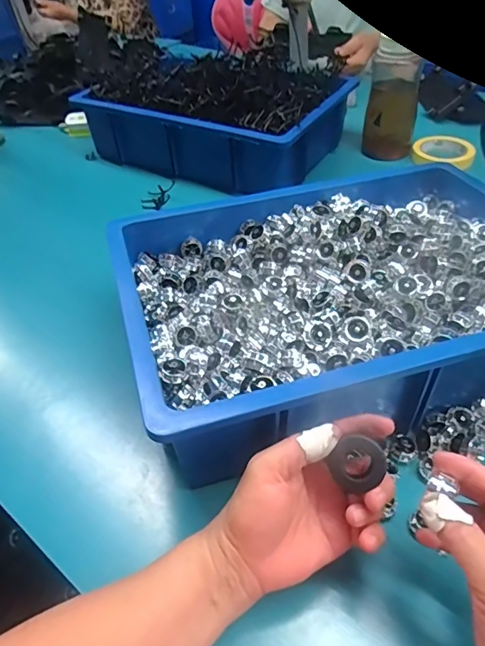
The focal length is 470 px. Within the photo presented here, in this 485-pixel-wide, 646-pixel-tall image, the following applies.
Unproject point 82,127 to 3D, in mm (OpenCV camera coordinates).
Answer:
(-349, -425, 1031)

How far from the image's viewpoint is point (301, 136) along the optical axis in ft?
2.464

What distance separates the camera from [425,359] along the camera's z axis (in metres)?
0.365

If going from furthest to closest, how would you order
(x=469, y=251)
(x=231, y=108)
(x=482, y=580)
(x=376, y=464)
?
1. (x=231, y=108)
2. (x=469, y=251)
3. (x=376, y=464)
4. (x=482, y=580)

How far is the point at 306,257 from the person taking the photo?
525 mm

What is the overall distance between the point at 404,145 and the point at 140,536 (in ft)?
2.764

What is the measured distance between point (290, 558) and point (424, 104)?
104.6cm

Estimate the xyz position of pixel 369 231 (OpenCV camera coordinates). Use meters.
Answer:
(0.136, -0.098, 0.508)

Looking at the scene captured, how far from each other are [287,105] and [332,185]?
281mm

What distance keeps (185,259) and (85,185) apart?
0.514 meters

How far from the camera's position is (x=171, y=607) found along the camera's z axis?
0.286m

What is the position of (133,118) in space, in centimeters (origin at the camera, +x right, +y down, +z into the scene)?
(-19.6, -37.0, 85.4)

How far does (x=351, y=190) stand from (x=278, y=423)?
1.269ft

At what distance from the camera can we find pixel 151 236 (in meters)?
0.555

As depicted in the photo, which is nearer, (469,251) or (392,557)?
(392,557)

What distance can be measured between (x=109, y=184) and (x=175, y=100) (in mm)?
215

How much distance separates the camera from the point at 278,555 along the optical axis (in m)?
0.307

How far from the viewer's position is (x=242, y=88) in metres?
0.878

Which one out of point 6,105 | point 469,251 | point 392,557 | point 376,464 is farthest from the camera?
point 6,105

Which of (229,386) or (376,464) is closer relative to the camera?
(376,464)

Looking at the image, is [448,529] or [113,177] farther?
[113,177]

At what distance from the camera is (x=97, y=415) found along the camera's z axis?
46.3cm

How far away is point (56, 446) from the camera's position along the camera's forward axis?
1.456 feet
